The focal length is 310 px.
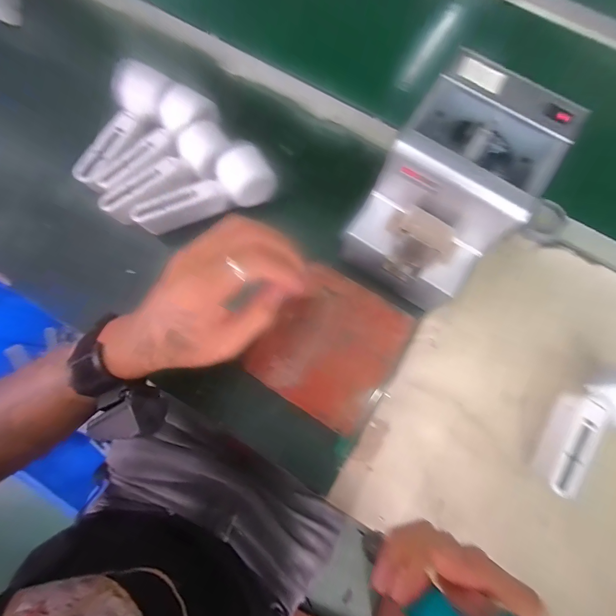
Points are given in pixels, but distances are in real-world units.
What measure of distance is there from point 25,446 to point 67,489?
1.986 feet

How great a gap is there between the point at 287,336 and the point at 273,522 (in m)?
0.287

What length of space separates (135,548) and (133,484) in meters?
0.093

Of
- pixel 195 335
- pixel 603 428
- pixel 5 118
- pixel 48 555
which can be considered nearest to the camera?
pixel 195 335

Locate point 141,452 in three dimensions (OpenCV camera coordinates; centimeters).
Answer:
(-24.1, 20.8, 44.9)

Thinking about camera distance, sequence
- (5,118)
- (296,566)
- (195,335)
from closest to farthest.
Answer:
(195,335)
(296,566)
(5,118)

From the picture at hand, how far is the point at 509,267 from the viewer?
0.382 m

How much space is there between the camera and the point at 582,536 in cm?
35.2

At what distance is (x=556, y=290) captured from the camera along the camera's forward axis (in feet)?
1.250

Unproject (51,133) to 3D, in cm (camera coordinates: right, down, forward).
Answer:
(-66.2, -45.0, 80.3)

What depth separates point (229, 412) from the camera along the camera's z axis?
14.29 inches

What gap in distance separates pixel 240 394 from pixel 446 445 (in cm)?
23.8

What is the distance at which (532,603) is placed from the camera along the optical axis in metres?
0.154

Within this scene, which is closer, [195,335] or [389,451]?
[195,335]

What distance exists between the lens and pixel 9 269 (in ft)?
1.239

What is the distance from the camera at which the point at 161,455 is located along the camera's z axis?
0.454 m

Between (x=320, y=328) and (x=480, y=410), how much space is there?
20.0 cm

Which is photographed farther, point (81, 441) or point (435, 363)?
point (81, 441)

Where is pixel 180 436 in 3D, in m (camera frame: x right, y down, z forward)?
(-0.187, 0.188, 0.456)

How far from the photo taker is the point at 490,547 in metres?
0.314

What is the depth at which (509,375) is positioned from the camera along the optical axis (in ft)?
1.156

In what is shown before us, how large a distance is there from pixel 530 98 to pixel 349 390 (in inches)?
12.03
